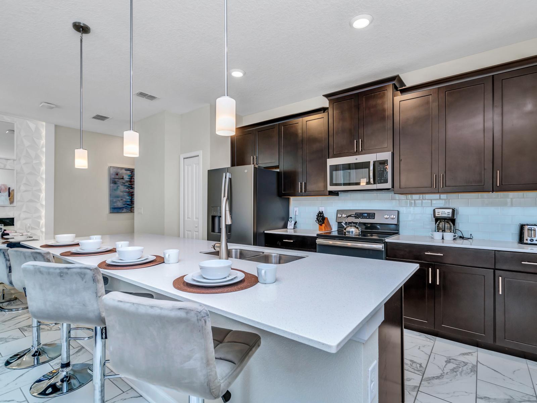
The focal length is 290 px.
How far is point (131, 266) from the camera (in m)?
1.571
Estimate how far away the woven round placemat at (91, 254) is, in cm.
195.2
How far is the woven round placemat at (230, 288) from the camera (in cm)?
115.5
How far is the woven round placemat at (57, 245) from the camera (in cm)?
230.7
